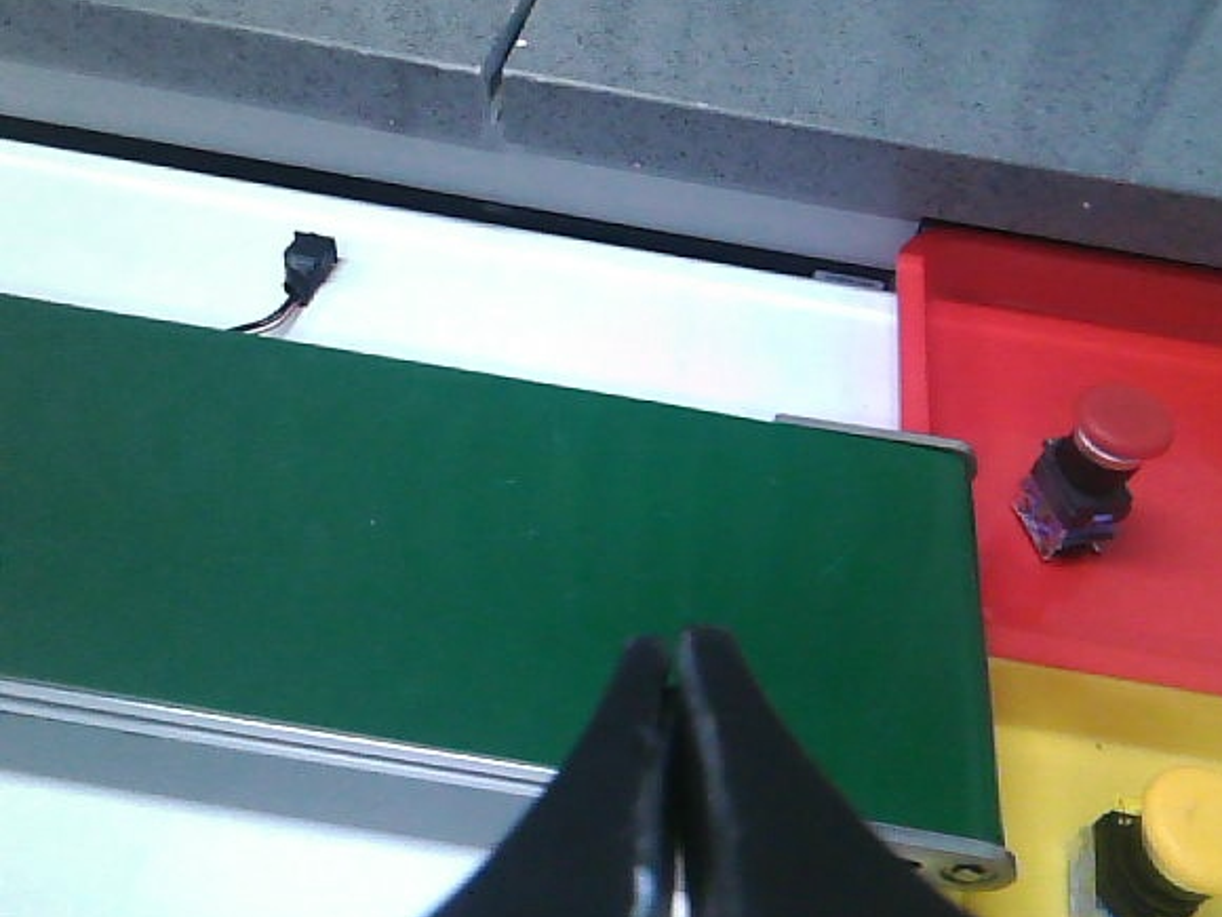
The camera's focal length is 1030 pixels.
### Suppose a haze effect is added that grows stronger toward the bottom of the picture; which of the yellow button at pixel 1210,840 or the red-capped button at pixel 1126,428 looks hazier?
The yellow button.

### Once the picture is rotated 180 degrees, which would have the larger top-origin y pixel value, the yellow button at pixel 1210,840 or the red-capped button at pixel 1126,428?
The red-capped button.

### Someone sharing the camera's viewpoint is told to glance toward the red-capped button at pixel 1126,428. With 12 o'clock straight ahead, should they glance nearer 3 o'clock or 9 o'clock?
3 o'clock.

